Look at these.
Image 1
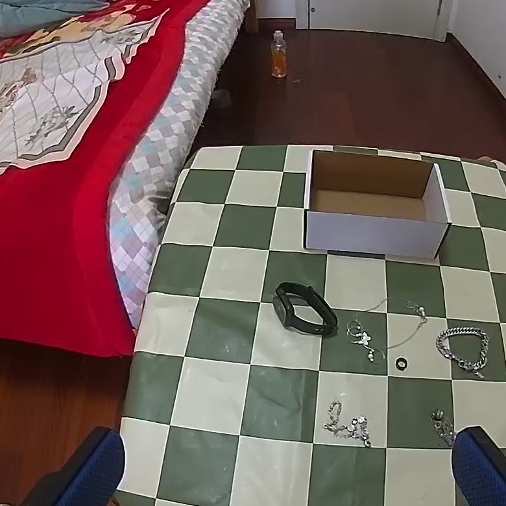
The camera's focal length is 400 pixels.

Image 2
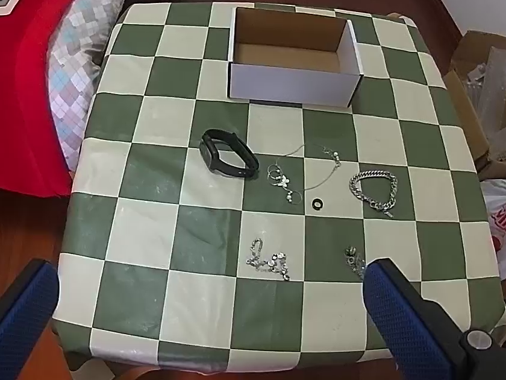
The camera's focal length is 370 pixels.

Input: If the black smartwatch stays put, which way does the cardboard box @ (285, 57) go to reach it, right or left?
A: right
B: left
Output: B: left
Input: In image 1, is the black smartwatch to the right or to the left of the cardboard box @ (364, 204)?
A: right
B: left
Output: B: left
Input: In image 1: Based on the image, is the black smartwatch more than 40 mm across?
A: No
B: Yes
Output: B: Yes
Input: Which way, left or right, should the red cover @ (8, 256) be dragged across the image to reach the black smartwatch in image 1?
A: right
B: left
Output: A: right
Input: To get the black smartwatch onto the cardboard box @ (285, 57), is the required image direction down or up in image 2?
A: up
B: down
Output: A: up
